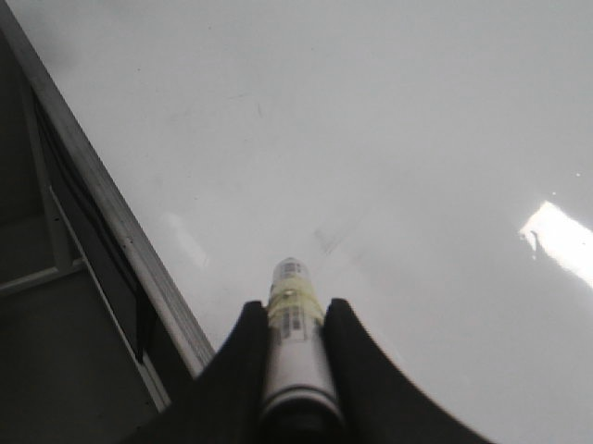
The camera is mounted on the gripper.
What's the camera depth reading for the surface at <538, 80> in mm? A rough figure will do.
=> 308 millimetres
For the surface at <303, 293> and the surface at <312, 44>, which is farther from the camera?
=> the surface at <312, 44>
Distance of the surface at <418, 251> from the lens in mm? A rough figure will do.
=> 290 millimetres
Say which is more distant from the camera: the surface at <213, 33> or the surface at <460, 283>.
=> the surface at <213, 33>
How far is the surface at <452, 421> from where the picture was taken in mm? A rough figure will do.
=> 66 millimetres
